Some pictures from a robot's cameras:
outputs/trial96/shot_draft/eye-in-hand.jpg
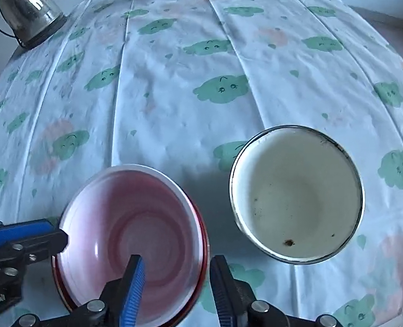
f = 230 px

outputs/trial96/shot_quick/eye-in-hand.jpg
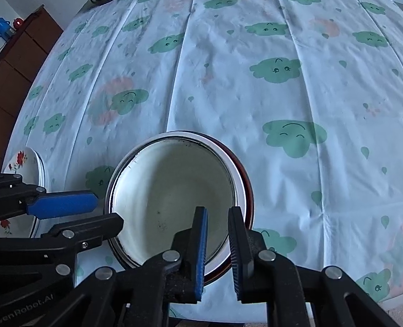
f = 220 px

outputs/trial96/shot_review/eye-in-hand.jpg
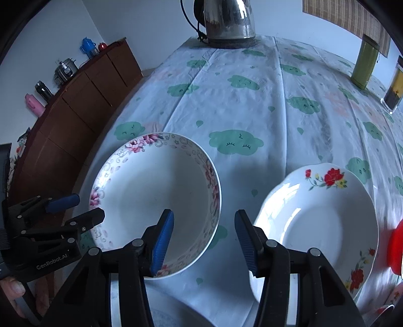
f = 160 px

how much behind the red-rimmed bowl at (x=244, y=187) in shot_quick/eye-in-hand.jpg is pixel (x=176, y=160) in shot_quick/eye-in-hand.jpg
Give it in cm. 3.7
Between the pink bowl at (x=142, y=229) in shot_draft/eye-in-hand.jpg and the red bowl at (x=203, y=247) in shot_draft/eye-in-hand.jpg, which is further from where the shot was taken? pink bowl
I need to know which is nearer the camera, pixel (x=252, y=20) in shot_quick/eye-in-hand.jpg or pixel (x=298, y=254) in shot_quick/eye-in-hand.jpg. pixel (x=298, y=254) in shot_quick/eye-in-hand.jpg
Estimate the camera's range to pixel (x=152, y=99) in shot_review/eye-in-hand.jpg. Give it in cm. 27.7
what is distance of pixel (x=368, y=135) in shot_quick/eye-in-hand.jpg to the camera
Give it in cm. 18.9
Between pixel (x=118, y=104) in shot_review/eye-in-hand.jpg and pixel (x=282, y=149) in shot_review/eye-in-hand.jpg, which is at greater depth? pixel (x=118, y=104) in shot_review/eye-in-hand.jpg
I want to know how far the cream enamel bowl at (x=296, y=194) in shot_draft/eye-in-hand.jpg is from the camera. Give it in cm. 20.0
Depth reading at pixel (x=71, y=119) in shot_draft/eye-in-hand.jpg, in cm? 29.9
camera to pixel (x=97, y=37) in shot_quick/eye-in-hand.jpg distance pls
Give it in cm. 41.7
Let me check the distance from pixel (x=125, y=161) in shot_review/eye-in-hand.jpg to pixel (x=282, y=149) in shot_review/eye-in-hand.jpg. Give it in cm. 21.3
